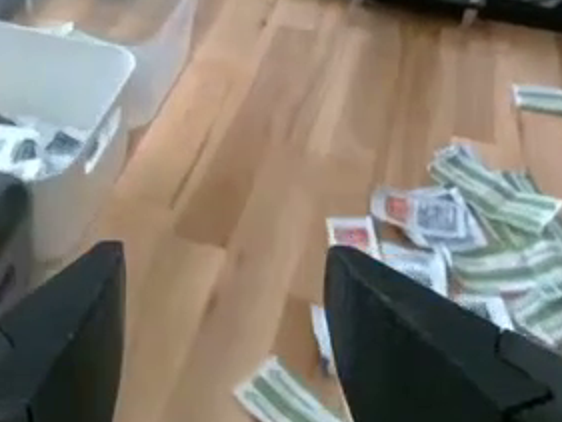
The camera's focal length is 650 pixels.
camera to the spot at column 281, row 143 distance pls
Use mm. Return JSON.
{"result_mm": 496}
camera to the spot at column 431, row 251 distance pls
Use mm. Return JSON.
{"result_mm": 436}
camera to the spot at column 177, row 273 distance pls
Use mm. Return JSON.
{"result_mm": 396}
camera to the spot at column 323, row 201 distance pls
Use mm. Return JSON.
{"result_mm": 458}
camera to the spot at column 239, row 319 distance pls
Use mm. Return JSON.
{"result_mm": 380}
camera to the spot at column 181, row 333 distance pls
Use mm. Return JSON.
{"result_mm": 367}
